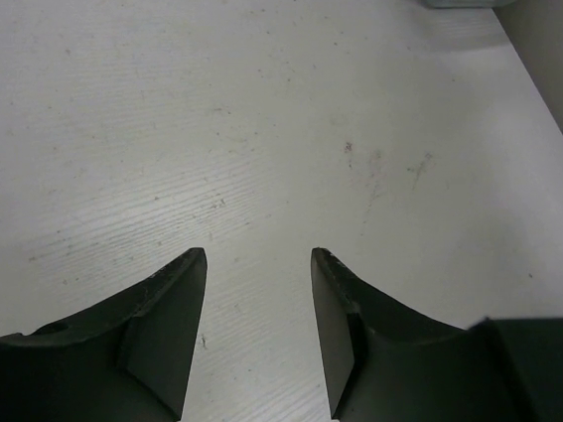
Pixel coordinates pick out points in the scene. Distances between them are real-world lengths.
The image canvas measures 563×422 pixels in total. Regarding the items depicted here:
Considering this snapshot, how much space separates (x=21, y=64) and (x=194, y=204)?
133mm

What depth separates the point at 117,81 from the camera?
0.826 ft

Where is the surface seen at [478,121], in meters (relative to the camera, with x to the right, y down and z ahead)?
(0.223, -0.101, 0.444)

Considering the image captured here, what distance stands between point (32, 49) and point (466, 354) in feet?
0.924

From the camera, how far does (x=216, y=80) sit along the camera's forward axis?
29.0 cm

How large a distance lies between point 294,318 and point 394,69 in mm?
280

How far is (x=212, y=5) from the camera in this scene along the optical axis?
312 millimetres

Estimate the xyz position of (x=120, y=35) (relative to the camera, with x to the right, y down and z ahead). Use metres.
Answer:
(-0.111, -0.122, 0.263)

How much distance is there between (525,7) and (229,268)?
598mm

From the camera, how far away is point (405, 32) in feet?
1.410

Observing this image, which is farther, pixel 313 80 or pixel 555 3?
pixel 555 3

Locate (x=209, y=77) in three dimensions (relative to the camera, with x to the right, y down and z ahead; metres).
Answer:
(-0.054, -0.099, 0.287)

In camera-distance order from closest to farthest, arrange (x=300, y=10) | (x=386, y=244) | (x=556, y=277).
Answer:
1. (x=386, y=244)
2. (x=300, y=10)
3. (x=556, y=277)

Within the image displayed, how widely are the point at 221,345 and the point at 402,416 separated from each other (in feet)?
0.612

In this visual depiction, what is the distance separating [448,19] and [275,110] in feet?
1.037

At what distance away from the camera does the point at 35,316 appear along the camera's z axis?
19.1 centimetres

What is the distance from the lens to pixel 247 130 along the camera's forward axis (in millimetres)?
289

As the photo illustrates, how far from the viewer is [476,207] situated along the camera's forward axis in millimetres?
393

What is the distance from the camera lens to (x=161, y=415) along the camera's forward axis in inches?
3.79

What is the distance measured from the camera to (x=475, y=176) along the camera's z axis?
40.8 centimetres

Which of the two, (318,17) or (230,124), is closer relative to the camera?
(230,124)

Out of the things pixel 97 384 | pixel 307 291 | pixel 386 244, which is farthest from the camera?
pixel 386 244
